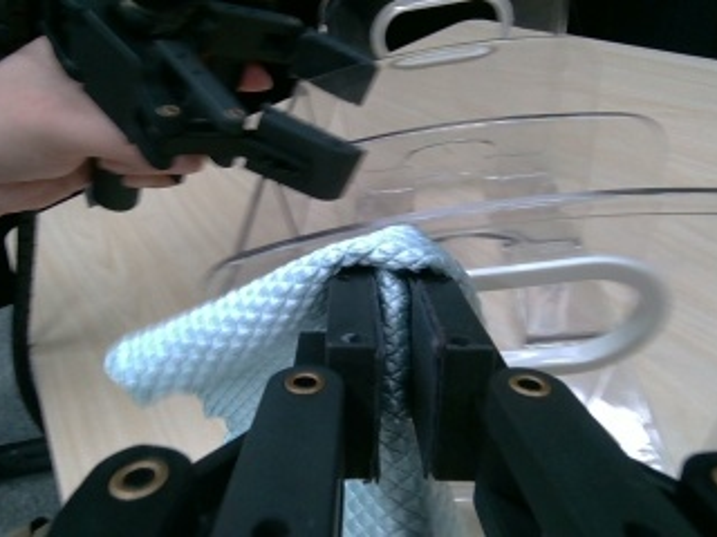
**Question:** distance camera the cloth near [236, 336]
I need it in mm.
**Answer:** I'd say 92 mm.

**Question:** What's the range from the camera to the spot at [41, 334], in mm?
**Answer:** Around 322 mm.

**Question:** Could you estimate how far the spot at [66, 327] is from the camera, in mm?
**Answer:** Roughly 323 mm from the viewpoint.

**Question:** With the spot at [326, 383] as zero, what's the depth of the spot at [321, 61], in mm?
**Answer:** Depth difference is 171 mm.

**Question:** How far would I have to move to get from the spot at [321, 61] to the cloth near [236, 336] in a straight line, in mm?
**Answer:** approx 185 mm

